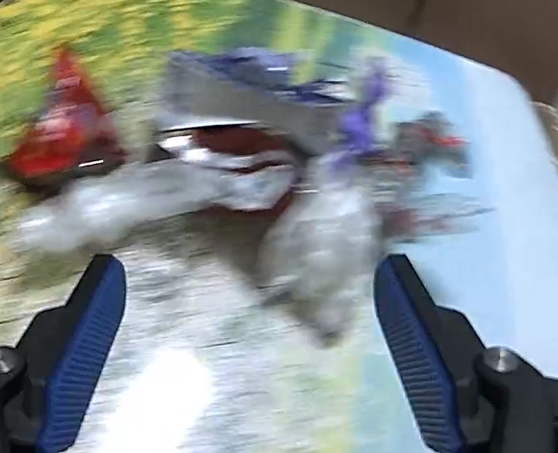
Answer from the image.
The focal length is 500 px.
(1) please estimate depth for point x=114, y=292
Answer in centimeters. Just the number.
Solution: 11.2
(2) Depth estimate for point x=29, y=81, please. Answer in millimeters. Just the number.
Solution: 335
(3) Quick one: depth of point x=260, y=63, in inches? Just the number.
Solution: 14.8
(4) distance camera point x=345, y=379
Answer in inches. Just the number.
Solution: 9.6
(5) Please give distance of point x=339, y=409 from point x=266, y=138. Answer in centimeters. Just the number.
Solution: 17.6
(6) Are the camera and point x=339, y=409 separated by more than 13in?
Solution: no
